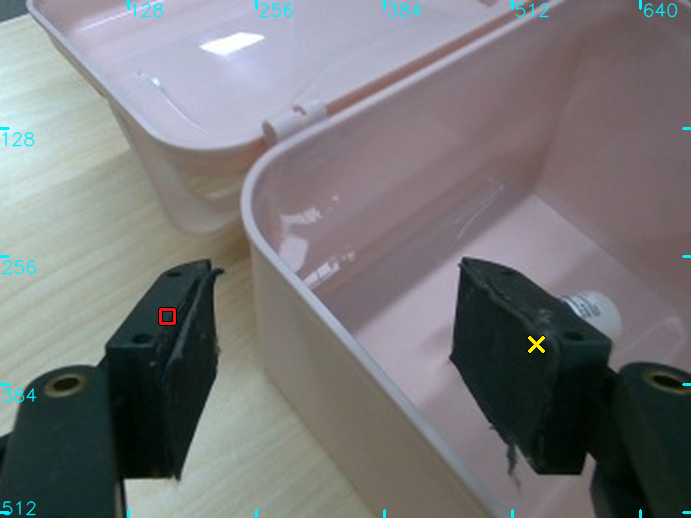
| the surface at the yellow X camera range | 8 centimeters |
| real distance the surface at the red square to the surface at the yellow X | 6 centimeters |
